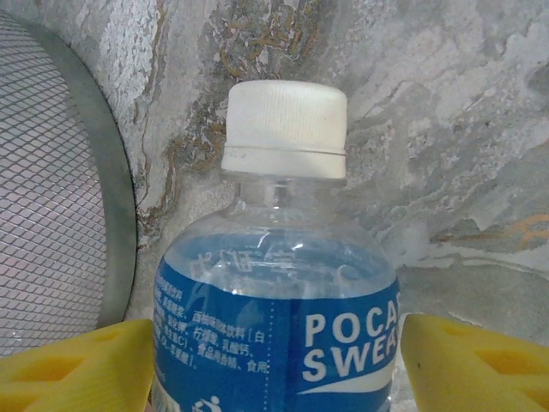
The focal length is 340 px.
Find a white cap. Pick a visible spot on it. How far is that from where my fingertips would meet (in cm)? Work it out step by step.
Where the fingertips would meet: at (279, 333), depth ≈ 9.3 cm
White cap: at (286, 126), depth ≈ 7.5 cm
Ahead = object depth - fingertip depth = 7.5 - 9.3 = -1.8 cm
Right of the fingertips ≈ 0.1 cm
Down from the fingertips ≈ -5.3 cm
Total distance = sqrt(ahead^2 + right^2 + down^2) = sqrt((-1.8)^2 + 0.1^2 + (-5.3)^2) = 5.6 cm
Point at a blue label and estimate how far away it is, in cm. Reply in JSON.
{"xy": [235, 352], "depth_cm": 6.2}
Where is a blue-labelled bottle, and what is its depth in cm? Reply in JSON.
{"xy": [277, 291], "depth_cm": 6.2}
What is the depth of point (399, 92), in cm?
10.2
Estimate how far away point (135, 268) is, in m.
0.163
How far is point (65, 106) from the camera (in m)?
0.138
